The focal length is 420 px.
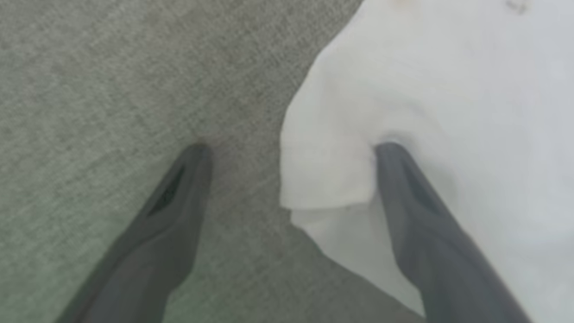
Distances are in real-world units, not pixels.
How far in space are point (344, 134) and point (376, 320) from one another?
1.75 inches

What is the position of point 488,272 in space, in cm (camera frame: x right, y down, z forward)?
(3.3, 1.8, 6.9)

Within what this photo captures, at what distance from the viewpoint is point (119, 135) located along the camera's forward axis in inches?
3.89

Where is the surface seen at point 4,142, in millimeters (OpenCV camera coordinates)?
(-65, -5, 99)

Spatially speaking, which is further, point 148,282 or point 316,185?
point 316,185

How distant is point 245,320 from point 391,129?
0.183 ft

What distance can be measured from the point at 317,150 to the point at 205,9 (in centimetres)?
4.3

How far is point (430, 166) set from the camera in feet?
0.325

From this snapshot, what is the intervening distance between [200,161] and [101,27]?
0.041m

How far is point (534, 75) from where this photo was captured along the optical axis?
0.098 m

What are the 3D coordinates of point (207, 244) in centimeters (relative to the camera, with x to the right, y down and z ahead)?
(-1.8, 1.9, 10.0)

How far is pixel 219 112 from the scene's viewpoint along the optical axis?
3.89 inches

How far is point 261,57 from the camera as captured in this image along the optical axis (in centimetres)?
9.9

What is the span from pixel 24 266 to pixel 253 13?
0.078 metres

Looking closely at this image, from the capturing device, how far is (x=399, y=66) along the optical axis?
97 mm

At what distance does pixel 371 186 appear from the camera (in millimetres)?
99

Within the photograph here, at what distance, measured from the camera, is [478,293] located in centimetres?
6.5

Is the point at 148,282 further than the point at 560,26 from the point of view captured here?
No

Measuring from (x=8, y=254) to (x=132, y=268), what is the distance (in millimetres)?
45

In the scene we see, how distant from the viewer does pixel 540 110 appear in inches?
3.85
